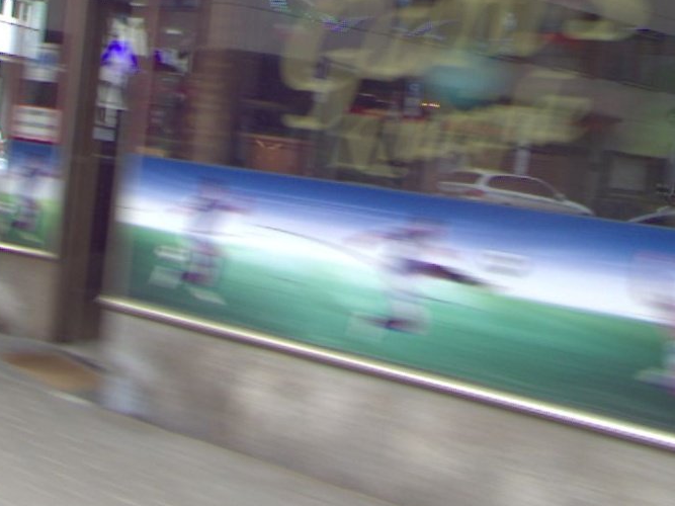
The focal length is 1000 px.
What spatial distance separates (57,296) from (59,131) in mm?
973

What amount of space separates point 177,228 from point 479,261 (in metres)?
1.44

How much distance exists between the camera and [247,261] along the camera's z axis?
4384 millimetres

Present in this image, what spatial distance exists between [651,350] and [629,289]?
0.21m

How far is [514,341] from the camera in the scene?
3830 millimetres

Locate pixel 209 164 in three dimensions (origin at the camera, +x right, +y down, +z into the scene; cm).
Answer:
(-60, -40, 463)

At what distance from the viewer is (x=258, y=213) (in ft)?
14.3

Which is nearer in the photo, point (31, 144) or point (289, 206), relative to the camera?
point (289, 206)

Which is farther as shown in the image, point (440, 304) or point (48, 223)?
point (48, 223)

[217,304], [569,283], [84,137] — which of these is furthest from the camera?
[84,137]

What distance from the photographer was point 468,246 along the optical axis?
392cm

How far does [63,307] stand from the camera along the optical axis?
6093 mm

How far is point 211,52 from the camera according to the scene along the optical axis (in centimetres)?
459

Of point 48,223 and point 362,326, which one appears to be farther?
point 48,223

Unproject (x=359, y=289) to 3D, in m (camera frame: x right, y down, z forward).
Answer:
(0.08, 0.14, 4.13)

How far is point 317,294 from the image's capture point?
4.19 metres

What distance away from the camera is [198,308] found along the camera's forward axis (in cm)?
448

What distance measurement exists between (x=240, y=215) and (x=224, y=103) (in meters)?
0.57

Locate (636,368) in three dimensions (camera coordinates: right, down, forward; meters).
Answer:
(1.02, 0.38, 3.62)

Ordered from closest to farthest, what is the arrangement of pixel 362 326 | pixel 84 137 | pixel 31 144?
pixel 362 326 → pixel 31 144 → pixel 84 137

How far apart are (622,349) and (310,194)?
137cm

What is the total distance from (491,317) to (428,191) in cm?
54

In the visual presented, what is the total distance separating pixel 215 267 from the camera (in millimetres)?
4421
